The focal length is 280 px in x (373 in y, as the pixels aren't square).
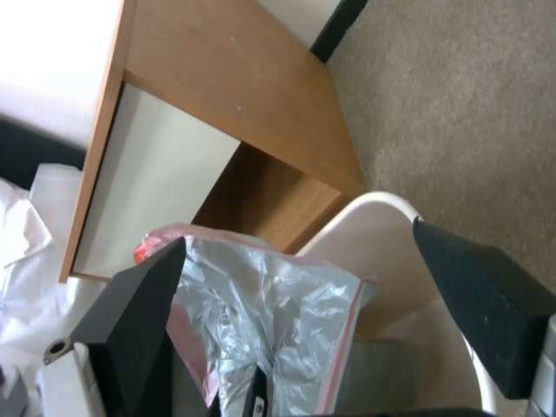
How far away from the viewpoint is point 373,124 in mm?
564

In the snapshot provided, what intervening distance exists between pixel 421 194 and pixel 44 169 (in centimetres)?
87.7

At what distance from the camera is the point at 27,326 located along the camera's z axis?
1.781 ft

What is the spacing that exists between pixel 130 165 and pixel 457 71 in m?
0.51

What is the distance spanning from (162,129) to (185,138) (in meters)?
0.03

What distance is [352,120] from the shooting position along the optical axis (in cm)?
60.6

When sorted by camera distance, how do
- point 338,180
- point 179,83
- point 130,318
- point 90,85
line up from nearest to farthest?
1. point 130,318
2. point 179,83
3. point 338,180
4. point 90,85

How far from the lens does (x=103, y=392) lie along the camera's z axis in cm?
7.6

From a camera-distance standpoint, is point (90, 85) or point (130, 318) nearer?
point (130, 318)

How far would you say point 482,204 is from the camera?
40.5 cm

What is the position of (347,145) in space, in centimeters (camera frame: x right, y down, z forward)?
(14.6, -10.1, 59.0)

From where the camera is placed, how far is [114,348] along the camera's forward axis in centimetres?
7.5

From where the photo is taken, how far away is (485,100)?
42.0 cm

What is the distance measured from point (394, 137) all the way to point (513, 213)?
209 mm

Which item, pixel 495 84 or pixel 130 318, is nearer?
pixel 130 318

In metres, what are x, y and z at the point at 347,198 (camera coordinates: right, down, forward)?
(0.132, -0.015, 0.531)

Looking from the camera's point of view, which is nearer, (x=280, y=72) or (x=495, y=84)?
(x=495, y=84)

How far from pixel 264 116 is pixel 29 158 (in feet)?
2.17

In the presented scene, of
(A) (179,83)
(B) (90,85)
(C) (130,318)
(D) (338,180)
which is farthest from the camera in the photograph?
(B) (90,85)

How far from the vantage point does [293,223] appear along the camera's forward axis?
1.910 feet

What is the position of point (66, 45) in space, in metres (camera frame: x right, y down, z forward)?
(-0.446, -0.261, 0.591)

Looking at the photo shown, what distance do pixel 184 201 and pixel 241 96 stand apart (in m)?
0.15

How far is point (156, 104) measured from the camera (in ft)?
1.09
